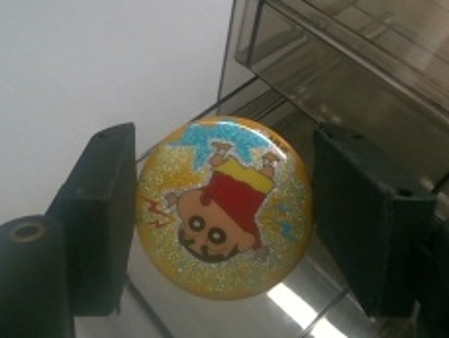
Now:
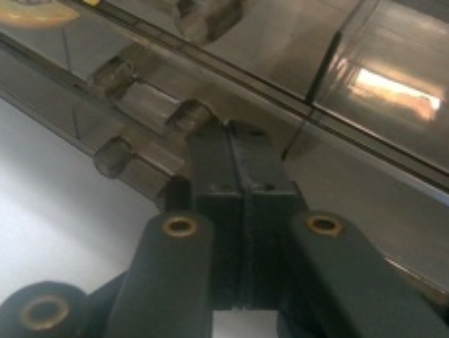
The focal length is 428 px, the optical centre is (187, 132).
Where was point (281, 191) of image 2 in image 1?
on the gripper
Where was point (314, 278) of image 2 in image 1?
on the gripper
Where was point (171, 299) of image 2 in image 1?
on the gripper
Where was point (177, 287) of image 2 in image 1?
on the gripper
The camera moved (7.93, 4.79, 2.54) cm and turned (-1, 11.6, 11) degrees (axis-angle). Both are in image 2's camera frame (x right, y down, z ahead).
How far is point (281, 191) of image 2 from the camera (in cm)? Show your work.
In image 1: it moves with the camera, so can't triangulate
Depth ≈ 7.7 cm
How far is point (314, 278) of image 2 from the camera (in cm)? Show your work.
In image 1: it moves with the camera, so can't triangulate
Depth ≈ 6.0 cm
